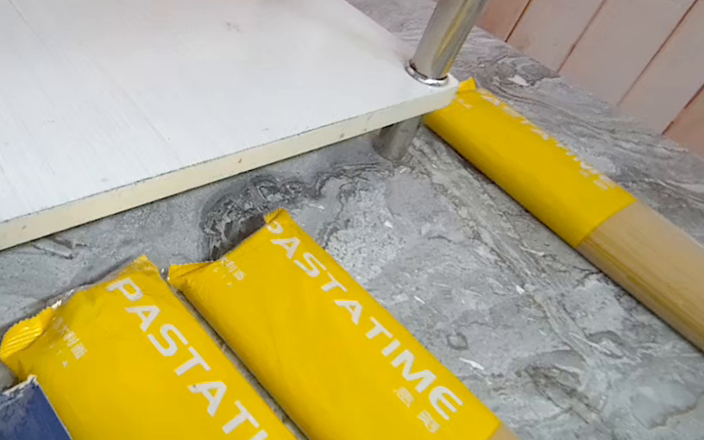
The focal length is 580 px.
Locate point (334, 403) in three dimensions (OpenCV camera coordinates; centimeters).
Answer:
(-1.1, 7.6, 27.6)

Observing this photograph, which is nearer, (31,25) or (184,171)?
(184,171)

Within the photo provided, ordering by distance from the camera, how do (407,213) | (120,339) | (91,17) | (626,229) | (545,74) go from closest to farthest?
(120,339), (91,17), (407,213), (626,229), (545,74)

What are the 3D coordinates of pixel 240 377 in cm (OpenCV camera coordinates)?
(-5.1, 6.5, 25.9)

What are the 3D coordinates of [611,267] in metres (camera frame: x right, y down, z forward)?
(0.159, 0.027, 0.463)

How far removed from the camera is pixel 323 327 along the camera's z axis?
0.30m

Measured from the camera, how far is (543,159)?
500 mm

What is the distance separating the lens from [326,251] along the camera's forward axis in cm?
34.3

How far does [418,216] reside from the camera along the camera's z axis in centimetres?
43.6

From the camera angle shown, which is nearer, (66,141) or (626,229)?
(66,141)

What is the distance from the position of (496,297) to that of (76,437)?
0.27m

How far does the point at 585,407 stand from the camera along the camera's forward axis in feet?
1.22

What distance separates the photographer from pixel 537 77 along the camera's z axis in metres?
0.69

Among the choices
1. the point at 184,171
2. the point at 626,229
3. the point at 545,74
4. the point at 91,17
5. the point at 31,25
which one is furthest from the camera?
the point at 545,74

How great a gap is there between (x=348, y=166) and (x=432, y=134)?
0.357 feet

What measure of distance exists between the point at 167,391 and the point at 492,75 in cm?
51.5

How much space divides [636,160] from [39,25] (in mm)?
532

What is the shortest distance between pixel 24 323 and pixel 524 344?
0.925 feet

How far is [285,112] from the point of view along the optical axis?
34.4 centimetres

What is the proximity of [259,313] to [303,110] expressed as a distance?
4.76 inches

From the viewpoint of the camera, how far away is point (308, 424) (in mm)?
272

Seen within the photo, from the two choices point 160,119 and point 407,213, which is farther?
point 407,213

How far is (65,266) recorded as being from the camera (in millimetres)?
284
